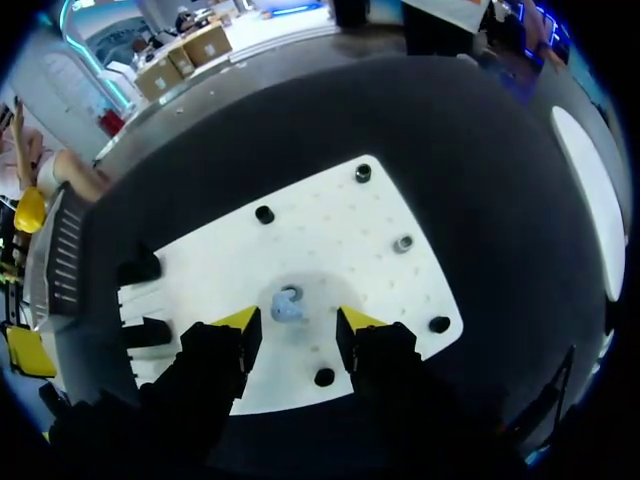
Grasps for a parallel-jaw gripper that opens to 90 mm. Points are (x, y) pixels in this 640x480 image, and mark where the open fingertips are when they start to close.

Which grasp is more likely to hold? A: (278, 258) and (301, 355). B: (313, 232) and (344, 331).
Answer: A

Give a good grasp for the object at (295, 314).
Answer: [[265, 309], [322, 300]]

